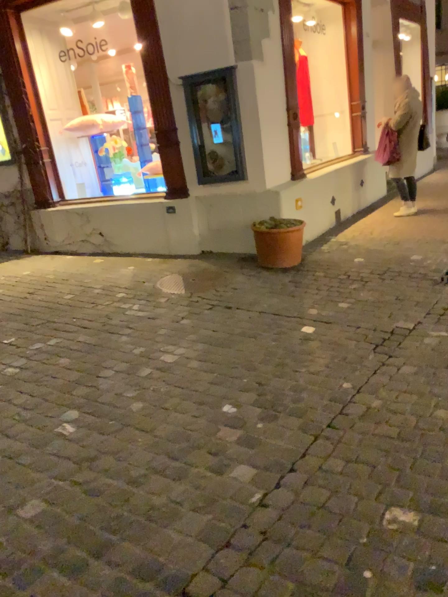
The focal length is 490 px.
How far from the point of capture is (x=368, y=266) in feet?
14.8

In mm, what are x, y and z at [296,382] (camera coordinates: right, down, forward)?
(401, 495, 2660)

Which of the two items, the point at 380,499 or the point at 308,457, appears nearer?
the point at 380,499

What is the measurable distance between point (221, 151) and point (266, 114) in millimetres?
570

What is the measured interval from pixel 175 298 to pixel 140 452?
80.9 inches

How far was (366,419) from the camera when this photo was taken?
89.0 inches

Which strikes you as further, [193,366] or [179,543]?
[193,366]

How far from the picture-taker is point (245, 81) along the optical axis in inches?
186

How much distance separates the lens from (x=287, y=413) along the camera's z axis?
2.39m

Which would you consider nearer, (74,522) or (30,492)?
(74,522)

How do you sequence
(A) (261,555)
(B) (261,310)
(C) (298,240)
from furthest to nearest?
(C) (298,240) → (B) (261,310) → (A) (261,555)

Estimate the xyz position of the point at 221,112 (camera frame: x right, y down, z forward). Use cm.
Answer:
(-1, -179, 482)

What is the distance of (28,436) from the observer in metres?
2.38

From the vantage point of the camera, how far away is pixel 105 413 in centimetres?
253

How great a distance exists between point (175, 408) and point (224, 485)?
2.15 feet

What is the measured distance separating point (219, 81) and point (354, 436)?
150 inches

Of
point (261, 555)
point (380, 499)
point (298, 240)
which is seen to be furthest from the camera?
point (298, 240)

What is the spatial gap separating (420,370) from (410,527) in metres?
1.16

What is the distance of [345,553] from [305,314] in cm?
208

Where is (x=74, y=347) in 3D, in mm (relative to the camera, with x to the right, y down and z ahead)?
(-1025, 384, 3365)

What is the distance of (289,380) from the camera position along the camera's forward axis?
2688 millimetres

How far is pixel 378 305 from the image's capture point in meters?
3.55

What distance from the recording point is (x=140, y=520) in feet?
5.91
